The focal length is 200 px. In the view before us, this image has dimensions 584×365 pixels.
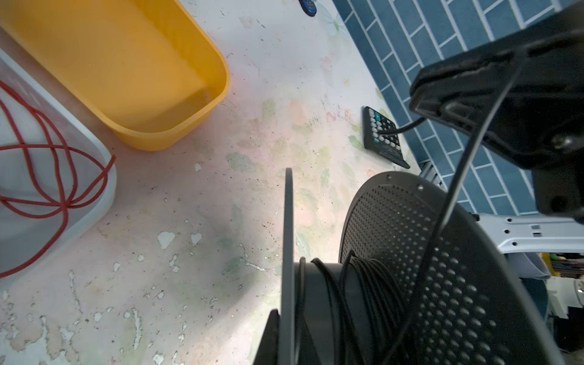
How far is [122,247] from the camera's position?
23.7 cm

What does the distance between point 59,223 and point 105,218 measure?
0.036 meters

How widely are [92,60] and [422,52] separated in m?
0.679

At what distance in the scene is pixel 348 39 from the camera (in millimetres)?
550

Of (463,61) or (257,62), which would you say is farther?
(257,62)

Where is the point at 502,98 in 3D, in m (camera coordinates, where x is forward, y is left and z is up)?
(0.079, -0.084, 0.036)

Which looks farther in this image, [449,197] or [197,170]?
[197,170]

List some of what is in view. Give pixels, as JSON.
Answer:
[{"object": "thin black wire", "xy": [456, 183]}]

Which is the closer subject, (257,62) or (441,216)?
(441,216)

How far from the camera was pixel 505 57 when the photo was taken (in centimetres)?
7.9

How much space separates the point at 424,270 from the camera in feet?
0.292

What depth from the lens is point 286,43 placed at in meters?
0.430

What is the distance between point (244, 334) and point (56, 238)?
0.229 metres

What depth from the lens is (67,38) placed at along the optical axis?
0.808 ft

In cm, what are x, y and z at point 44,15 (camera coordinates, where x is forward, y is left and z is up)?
(24.0, 27.8, 20.1)

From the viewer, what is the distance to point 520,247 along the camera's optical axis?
312 millimetres

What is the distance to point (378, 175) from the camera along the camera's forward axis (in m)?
0.138

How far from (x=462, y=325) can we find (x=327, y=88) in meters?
0.487
